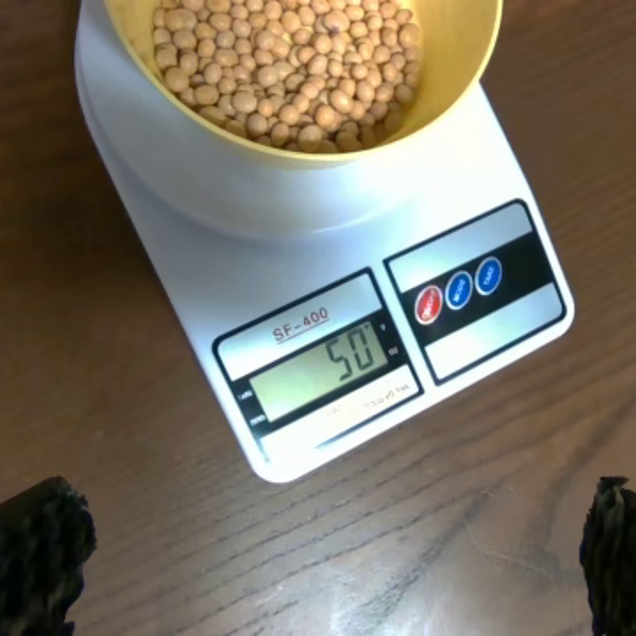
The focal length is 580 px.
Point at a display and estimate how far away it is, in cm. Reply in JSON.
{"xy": [345, 355], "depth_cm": 22.5}
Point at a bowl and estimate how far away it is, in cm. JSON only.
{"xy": [451, 36], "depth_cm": 20.0}
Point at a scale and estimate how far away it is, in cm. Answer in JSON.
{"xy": [364, 283], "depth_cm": 22.6}
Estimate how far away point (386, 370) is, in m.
0.23
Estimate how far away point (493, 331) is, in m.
0.24
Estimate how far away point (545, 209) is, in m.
0.27
